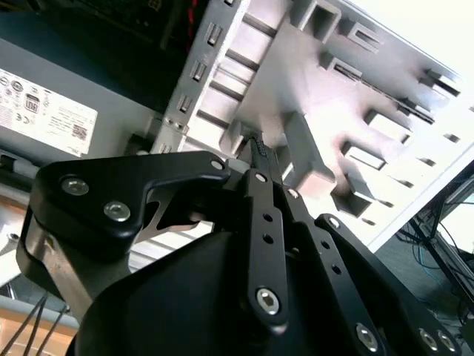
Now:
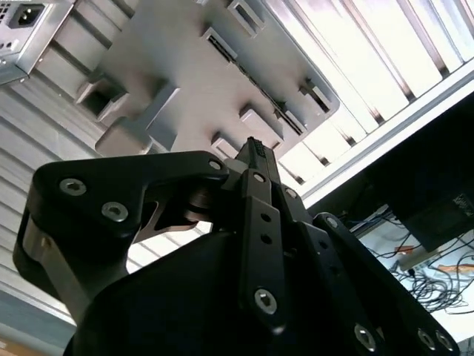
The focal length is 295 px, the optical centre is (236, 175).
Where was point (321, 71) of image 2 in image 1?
[439, 58]
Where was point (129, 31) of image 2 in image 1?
[256, 81]
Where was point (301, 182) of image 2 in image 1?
[432, 163]
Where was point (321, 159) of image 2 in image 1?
[449, 137]
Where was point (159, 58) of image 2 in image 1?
[286, 96]
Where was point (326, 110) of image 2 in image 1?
[457, 93]
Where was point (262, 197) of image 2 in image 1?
on the gripper
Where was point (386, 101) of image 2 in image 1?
out of view
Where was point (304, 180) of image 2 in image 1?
[435, 162]
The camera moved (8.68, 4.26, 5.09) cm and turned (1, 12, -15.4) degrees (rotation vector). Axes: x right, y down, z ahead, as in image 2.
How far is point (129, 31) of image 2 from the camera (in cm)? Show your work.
Match in image 1: (256, 81)
Lens distortion: small
Corrected for the turn = (256, 81) rotated by (-1, -12, 15.4) degrees = (218, 87)
Shift in x = 218 - 129 = 89 px
Pixels from centre = 218 - 236 = -18 px
Depth = (focal length · move right - pixels from centre · move ahead) / shift = (295 · 8.68 - (-18) · 5.09) / 89 = (2560.6 - (-91.62)) / 89 = 2652.22 / 89 = 29.8 cm
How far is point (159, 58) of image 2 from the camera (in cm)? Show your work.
Match in image 1: (286, 96)
Lens distortion: small
Corrected for the turn = (286, 96) rotated by (-1, -12, 15.4) degrees = (242, 111)
Shift in x = 242 - 159 = 83 px
Pixels from centre = 242 - 236 = 6 px
Depth = (focal length · move right - pixels from centre · move ahead) / shift = (295 · 8.68 - 6 · 5.09) / 83 = (2560.6 - 30.54) / 83 = 2530.06 / 83 = 30.5 cm
